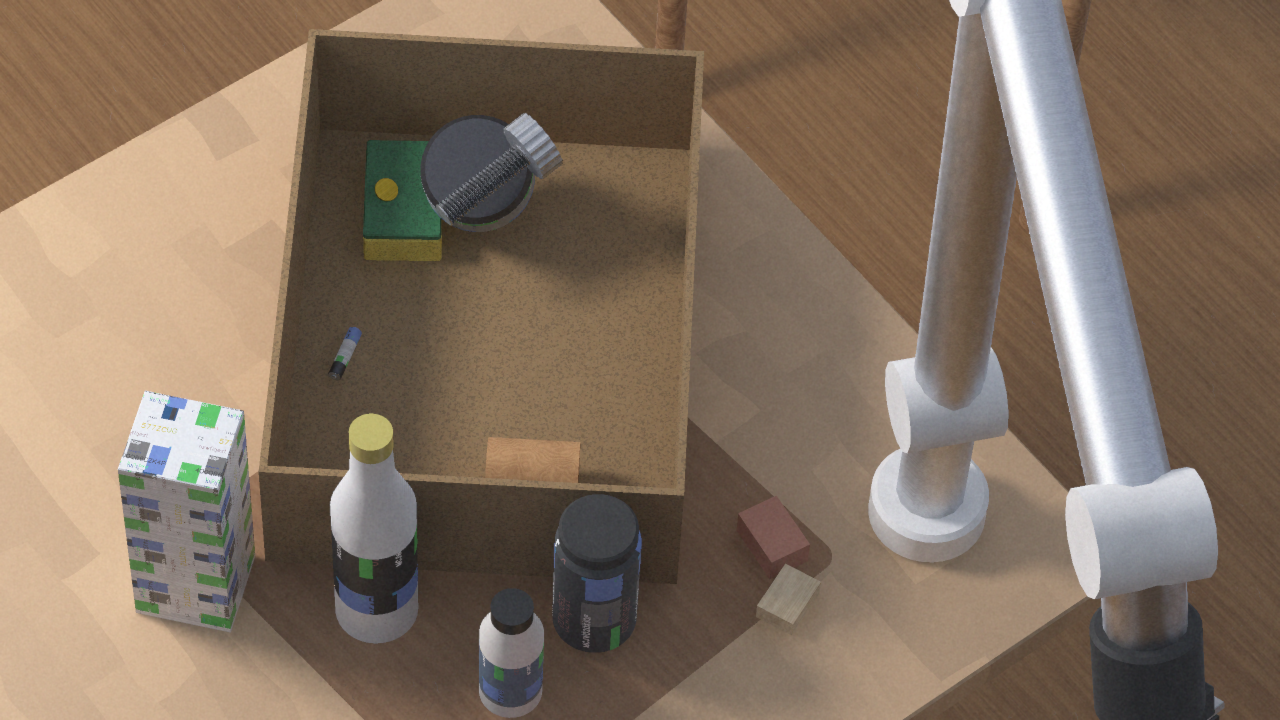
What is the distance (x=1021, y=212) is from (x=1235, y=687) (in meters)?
0.54

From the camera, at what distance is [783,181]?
4.03m

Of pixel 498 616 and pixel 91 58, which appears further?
pixel 91 58

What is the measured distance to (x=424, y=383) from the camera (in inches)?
122.77

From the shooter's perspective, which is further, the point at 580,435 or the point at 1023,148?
the point at 580,435

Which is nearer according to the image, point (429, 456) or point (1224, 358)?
point (429, 456)

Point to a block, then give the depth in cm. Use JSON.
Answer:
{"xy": [772, 536], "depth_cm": 302.9}

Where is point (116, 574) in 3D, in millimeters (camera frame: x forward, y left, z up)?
(3019, 380, -156)

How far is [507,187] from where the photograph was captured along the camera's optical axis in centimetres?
313.3

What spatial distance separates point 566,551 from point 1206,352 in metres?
1.20

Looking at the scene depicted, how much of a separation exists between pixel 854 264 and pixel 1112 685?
5.027 ft

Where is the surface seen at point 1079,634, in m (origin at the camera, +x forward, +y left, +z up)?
(3.755, -0.396, -0.248)

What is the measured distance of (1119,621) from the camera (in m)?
2.45

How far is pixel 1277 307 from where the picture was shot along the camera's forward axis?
3967 millimetres

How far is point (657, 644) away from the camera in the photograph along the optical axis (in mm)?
3001

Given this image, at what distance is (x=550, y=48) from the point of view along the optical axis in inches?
124.17

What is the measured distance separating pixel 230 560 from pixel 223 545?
40mm

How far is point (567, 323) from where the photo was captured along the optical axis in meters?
3.15

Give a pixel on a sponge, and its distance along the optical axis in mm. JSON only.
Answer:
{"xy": [403, 215], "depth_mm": 3163}
